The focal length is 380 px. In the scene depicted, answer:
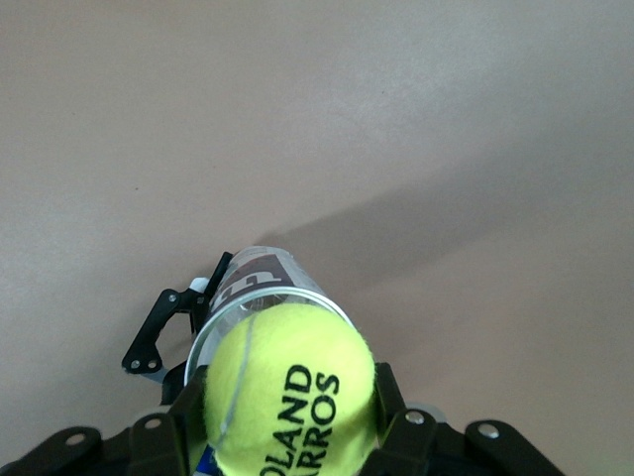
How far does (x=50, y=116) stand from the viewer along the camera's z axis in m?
0.319

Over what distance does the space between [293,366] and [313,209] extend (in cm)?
24.1

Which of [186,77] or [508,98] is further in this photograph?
[508,98]

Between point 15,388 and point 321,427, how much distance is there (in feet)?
1.188

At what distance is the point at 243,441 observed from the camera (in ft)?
0.405

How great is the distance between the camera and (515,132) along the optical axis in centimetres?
37.2

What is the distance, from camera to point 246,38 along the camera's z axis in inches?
13.01

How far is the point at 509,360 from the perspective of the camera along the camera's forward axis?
405 millimetres

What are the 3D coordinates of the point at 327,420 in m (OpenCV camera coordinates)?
(0.003, 0.059, 0.124)

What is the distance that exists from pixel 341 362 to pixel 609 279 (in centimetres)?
41.0

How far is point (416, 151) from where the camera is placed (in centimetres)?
36.3

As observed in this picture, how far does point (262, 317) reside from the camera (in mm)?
144

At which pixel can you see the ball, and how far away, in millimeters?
(290, 400), 124 millimeters

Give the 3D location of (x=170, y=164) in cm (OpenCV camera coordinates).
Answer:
(-13.1, -6.6, 33.7)

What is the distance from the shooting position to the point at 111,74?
0.321m

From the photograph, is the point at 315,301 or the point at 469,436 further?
the point at 315,301

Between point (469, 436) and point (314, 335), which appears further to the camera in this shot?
point (314, 335)

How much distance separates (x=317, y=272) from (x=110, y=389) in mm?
223
